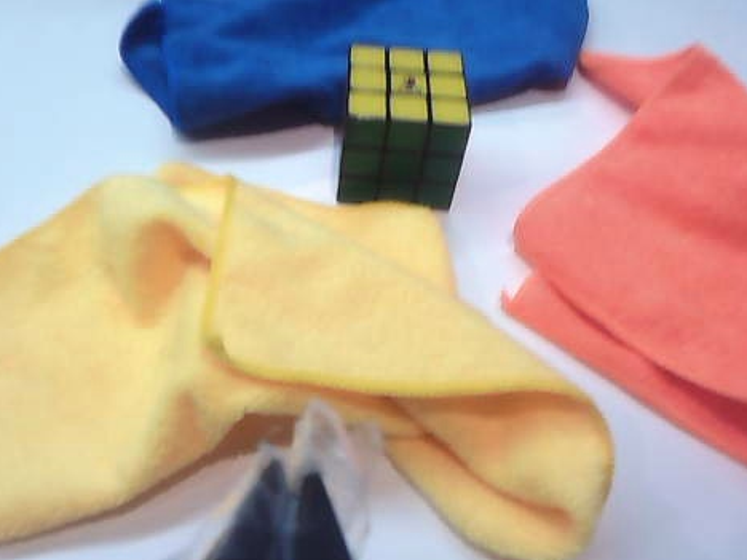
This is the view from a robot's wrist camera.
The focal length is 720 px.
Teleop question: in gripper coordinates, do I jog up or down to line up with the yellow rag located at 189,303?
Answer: down
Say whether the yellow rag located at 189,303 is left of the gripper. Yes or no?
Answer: yes
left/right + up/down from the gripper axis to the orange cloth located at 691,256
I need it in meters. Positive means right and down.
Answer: (0.164, 0.110)
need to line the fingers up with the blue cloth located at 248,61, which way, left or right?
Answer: left
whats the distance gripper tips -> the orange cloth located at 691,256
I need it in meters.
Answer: 0.300
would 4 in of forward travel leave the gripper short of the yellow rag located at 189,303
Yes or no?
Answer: yes
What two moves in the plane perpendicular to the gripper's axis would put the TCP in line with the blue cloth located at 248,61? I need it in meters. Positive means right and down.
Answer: (-0.053, 0.040)
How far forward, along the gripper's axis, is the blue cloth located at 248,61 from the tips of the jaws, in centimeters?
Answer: 30.5
